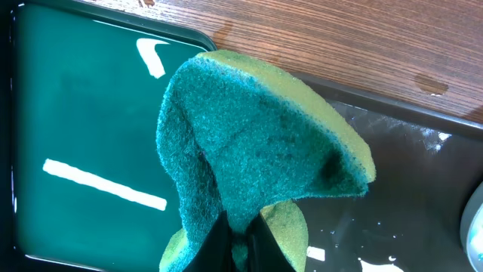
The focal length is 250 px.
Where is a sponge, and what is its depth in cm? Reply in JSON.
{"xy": [260, 147], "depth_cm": 7.6}
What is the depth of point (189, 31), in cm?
20.1
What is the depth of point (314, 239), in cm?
25.4
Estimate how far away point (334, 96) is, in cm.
21.2
